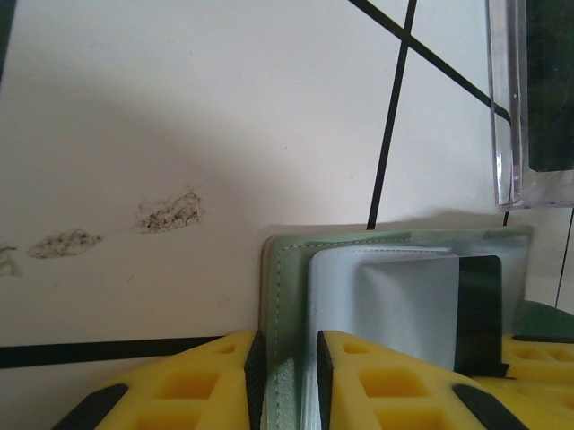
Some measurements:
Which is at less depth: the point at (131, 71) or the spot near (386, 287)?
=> The point at (131, 71)
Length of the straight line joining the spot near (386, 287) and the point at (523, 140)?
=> 4.4 in
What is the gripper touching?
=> The edge of a green stitched item
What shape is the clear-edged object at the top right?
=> Rectangular
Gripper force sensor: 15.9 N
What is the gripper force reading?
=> 15.9 N
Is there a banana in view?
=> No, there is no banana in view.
